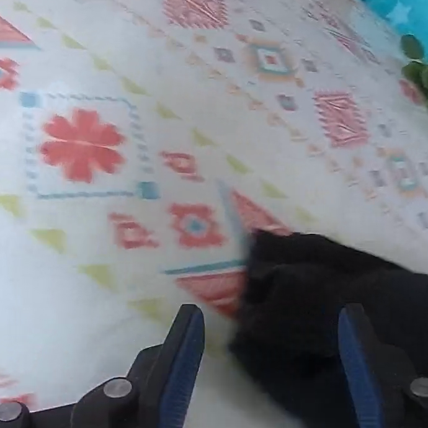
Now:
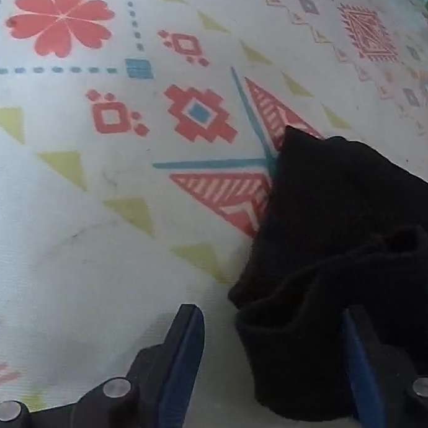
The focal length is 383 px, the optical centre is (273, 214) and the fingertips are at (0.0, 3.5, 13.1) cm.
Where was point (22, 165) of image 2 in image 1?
[68, 276]
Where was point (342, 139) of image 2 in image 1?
[309, 235]
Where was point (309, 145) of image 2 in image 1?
[281, 241]
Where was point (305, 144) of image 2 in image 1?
[277, 241]
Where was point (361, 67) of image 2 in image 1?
[332, 158]
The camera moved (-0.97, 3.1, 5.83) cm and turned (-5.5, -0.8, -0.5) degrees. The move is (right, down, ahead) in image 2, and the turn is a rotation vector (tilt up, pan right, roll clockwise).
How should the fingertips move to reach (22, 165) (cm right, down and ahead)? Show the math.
In image 1: (68, 276)
Lens distortion: too large to triangulate
Depth ≈ 11.4 cm
Right of the camera ≈ -8.9 cm
Down from the camera ≈ -1.7 cm
From the fingertips = (right, down, depth) - fingertips = (-8.9, -1.7, 11.4) - (0.0, 3.5, 13.1) = (-8.9, -5.2, -1.7) cm
Between the fingers? no
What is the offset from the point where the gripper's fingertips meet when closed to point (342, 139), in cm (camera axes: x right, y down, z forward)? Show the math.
In image 1: (309, 235)
Lens distortion: small
Without the rotation = (309, 235) rotated by (5.5, 0.8, 0.5) degrees = (314, 199)
Shift in y = 199 - 139 = 60 px
Pixels from centre = 199 - 214 = -15 px
Depth = (focal length * move down - pixels from centre * move ahead) / shift = (383 * 3.1 - (-15) * 5.83) / 60 = (1187.3 - (-87.45)) / 60 = 1274.75 / 60 = 21.2 cm
Right of the camera ≈ 4.0 cm
Down from the camera ≈ -4.3 cm
From the fingertips = (right, down, depth) - fingertips = (4.0, -4.3, 21.2) - (0.0, 3.5, 13.1) = (4.0, -7.8, 8.1) cm
Between the fingers? no
